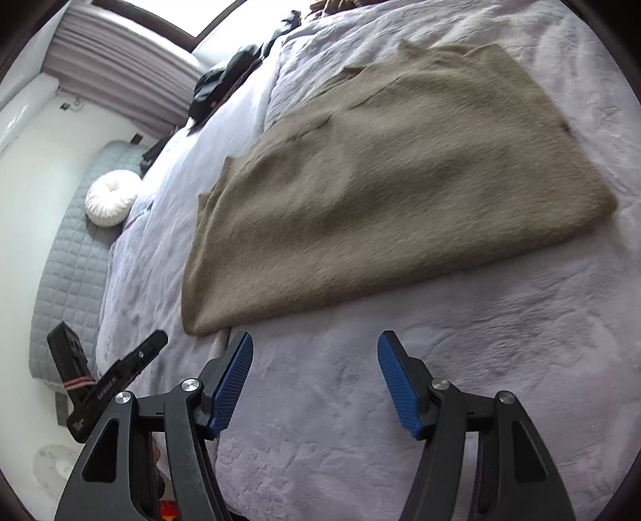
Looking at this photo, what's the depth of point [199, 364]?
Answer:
roughly 0.238 metres
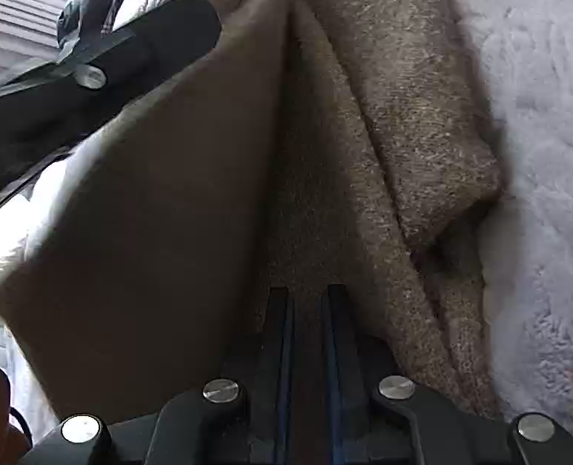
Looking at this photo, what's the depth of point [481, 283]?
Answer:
roughly 0.087 metres
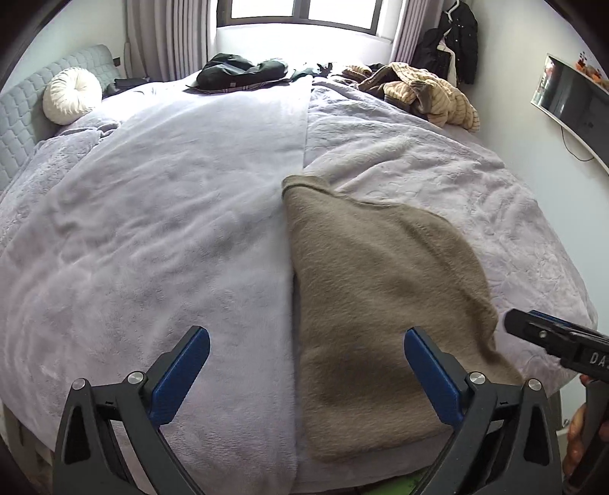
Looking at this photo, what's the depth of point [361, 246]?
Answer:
roughly 0.221 metres
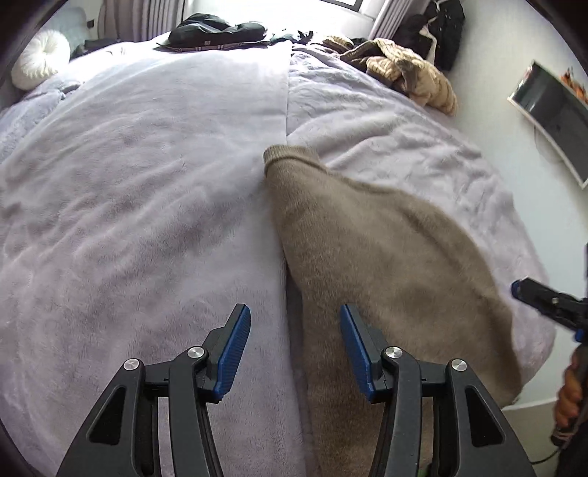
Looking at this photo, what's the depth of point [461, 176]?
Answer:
roughly 0.393 metres
